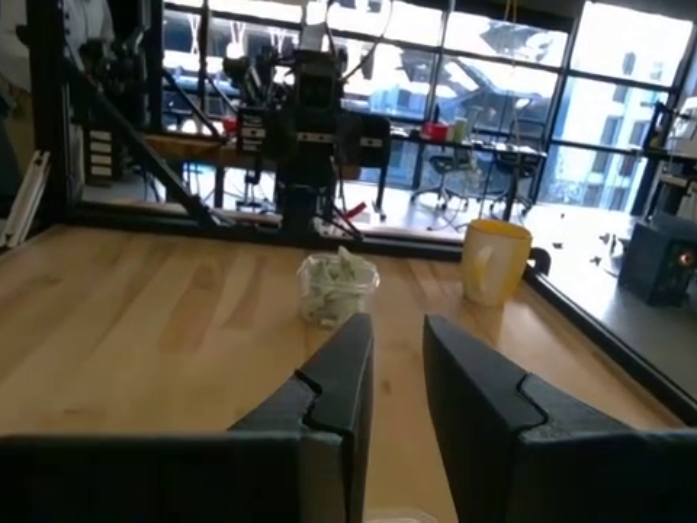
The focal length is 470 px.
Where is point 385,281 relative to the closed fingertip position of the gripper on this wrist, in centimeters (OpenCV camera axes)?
(3.9, 1.0, 56.1)

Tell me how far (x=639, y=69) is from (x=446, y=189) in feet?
7.073

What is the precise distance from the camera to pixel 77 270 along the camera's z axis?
1.874ft

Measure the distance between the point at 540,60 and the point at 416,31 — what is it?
1.190 meters

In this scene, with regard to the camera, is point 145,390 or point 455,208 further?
point 455,208

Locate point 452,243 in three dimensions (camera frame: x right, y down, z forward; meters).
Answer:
(0.185, -0.032, 0.838)

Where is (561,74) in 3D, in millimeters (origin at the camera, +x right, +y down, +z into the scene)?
(1979, -1734, 4307)

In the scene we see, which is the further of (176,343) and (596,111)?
(596,111)

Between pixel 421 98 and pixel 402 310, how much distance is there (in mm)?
4147

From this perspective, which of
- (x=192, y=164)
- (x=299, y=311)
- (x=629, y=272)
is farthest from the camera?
(x=629, y=272)

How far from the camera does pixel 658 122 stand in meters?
3.755

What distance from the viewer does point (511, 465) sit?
6.3 cm

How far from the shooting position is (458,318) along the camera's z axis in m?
0.582

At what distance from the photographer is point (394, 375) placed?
1.455 feet

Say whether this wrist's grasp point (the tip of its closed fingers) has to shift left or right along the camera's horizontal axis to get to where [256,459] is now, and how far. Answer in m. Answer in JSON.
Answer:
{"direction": "left", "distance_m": 0.020}

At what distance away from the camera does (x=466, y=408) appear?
0.078 meters

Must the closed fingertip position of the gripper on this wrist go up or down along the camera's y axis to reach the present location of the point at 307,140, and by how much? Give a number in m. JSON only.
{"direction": "up", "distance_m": 0.165}

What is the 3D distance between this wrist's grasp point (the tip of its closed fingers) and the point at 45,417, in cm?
33.3

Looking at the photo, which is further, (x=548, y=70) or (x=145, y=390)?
(x=548, y=70)

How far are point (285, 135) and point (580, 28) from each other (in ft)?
15.465

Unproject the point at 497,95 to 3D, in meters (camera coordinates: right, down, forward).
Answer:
(1.388, -1.548, 4.346)

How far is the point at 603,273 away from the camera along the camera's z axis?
11.702 ft

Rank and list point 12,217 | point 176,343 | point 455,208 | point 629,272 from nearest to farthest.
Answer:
point 176,343, point 12,217, point 629,272, point 455,208

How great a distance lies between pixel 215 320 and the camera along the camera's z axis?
0.501m

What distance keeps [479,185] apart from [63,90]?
3947mm

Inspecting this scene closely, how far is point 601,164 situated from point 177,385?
193.26 inches

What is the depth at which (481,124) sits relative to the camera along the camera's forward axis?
14.425ft
